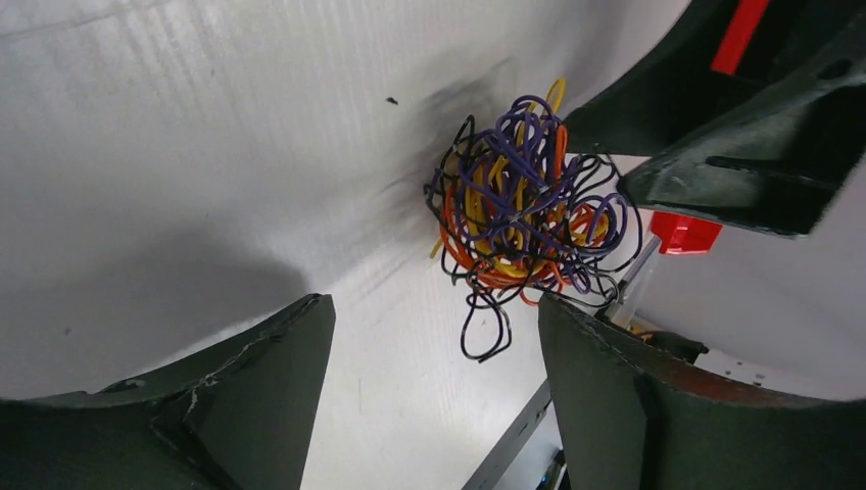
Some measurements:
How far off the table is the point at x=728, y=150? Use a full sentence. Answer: Relative to the table, the height of the point at x=728, y=150 is 9.6 cm.
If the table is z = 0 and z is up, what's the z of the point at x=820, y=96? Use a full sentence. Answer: The point at x=820, y=96 is 11.5 cm above the table.
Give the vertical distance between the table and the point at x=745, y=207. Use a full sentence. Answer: Relative to the table, the height of the point at x=745, y=207 is 11.0 cm.
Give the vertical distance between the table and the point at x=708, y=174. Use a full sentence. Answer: Relative to the table, the height of the point at x=708, y=174 is 9.3 cm.
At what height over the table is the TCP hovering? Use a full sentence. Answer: The fingertips are 4.2 cm off the table.
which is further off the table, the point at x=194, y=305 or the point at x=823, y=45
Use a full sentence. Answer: Of the point at x=194, y=305 and the point at x=823, y=45, the point at x=823, y=45 is higher.
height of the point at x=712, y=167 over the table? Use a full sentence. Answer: Relative to the table, the height of the point at x=712, y=167 is 9.3 cm.
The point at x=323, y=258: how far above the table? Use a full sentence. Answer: The point at x=323, y=258 is 0.0 cm above the table.
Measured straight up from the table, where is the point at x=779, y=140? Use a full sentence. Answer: Measured up from the table, the point at x=779, y=140 is at 11.0 cm.
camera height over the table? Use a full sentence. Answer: The lens's height over the table is 11.2 cm.
